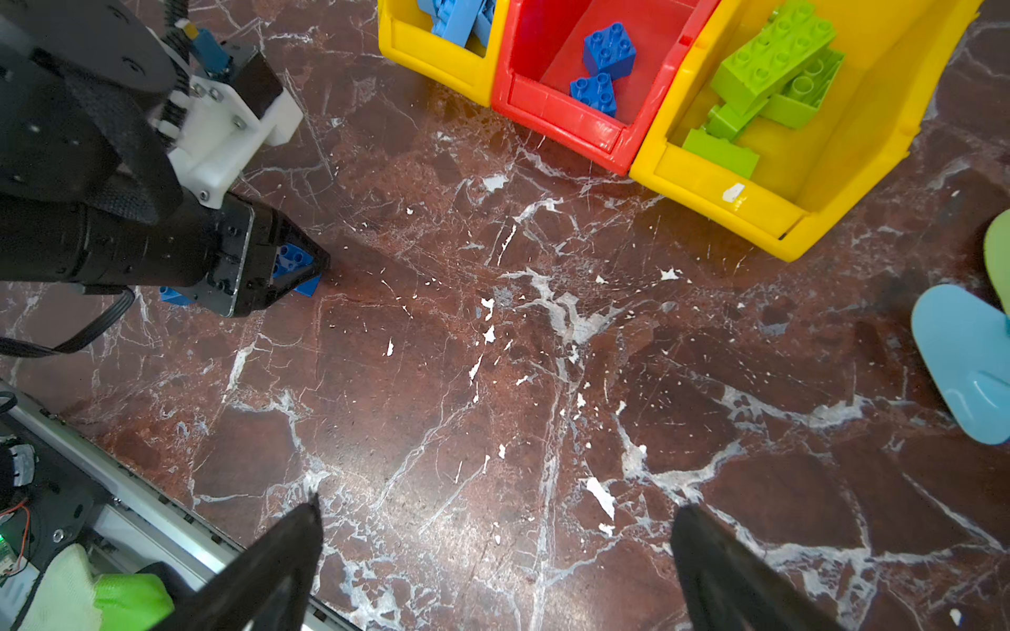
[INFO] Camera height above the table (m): 0.274
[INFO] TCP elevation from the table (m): 0.173
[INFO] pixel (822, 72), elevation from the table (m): 0.020
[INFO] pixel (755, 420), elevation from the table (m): 0.000
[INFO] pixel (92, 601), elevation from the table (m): 0.027
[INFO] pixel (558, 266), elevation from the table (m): 0.000
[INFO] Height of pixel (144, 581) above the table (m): 0.018
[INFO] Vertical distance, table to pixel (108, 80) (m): 0.194
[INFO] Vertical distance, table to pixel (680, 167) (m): 0.042
